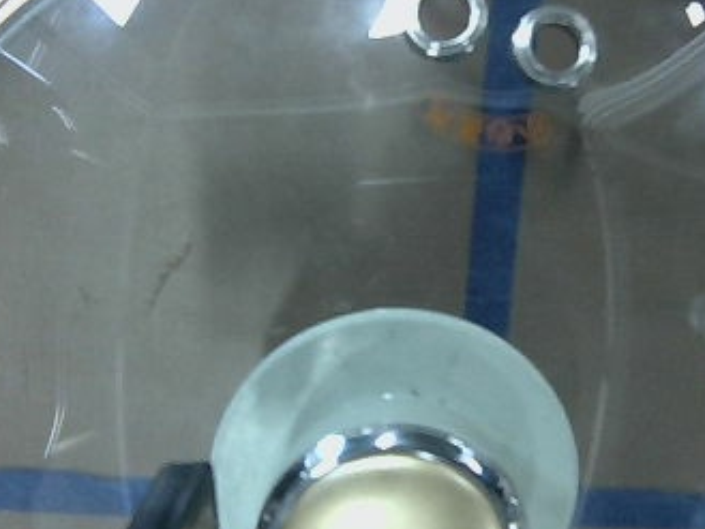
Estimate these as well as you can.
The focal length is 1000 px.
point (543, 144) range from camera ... 8.2 inches
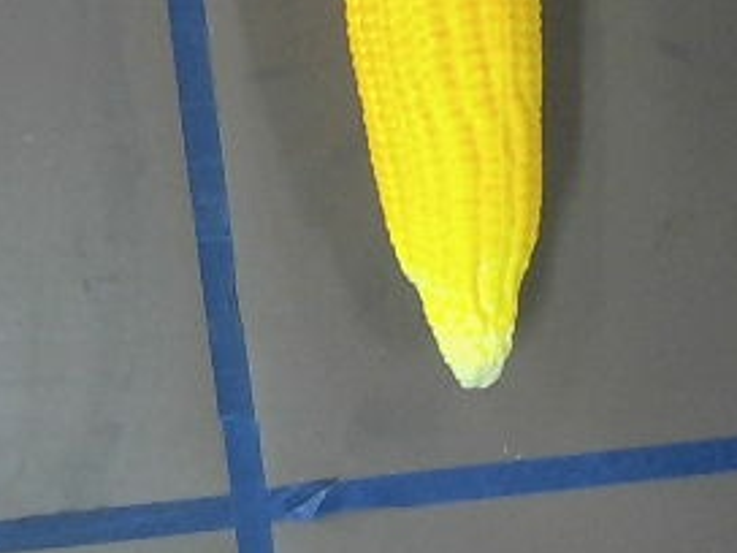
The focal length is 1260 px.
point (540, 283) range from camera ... 13.7 inches
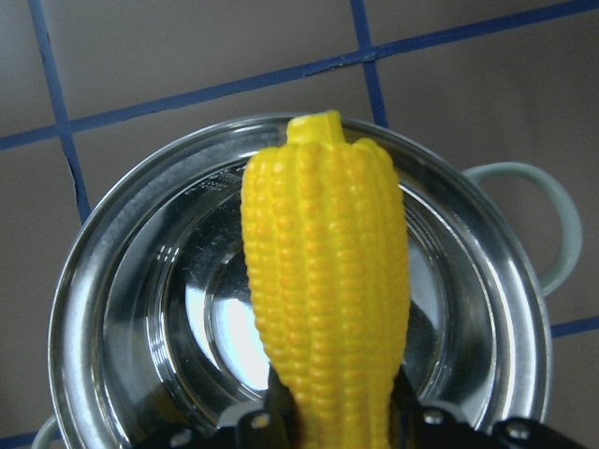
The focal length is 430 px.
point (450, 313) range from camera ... 9.9 inches
